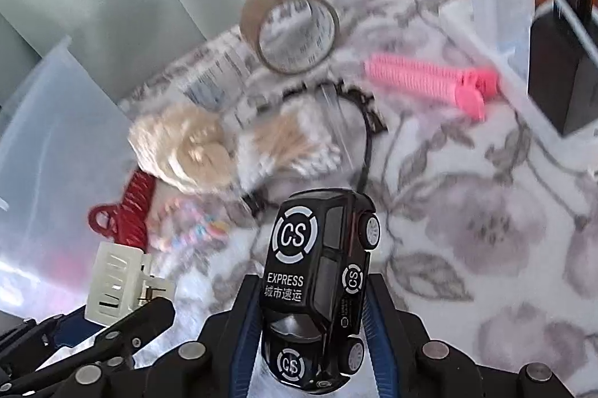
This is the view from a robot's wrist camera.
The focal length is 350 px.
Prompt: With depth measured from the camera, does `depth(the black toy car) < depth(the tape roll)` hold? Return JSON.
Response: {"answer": "yes"}

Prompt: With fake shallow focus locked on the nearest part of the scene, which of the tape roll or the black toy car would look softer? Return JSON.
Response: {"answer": "the tape roll"}

